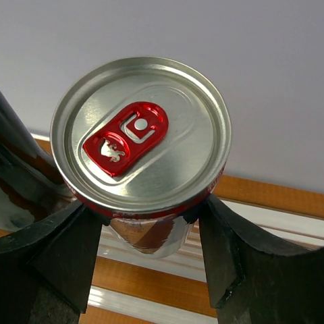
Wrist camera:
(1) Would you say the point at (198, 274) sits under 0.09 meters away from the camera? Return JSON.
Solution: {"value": false}
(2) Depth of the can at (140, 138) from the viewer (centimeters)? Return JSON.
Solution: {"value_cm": 7.2}
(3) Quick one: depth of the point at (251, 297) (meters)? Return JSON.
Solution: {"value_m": 0.065}
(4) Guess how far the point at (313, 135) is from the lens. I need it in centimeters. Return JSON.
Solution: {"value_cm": 32.0}
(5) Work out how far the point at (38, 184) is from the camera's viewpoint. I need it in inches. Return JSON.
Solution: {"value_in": 6.5}
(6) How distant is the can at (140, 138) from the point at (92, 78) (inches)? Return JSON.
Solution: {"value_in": 1.0}
